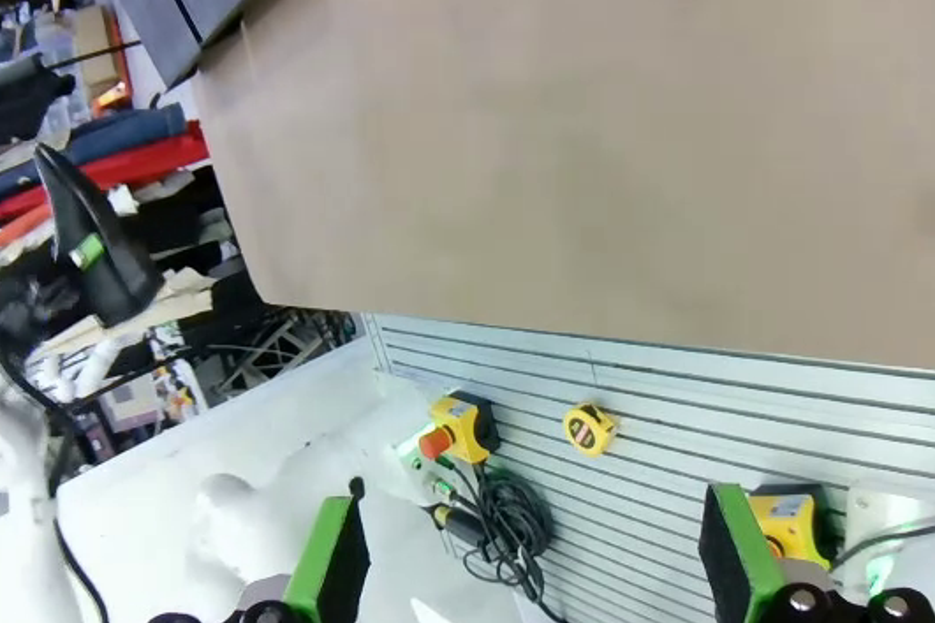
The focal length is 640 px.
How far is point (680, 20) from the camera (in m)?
0.314
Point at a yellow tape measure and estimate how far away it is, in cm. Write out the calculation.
Pixel: (590, 428)
Endpoints: (567, 413), (607, 444)
Apparent span = sqrt((607 - 567)^2 + (444 - 413)^2) = 51 px
Actual span ≈ 5.9 cm
Depth = focal length * actual span / apparent span = 640 * 5.9 / 51 = 74.0 cm
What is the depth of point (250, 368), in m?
3.366
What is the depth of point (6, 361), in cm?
55.6
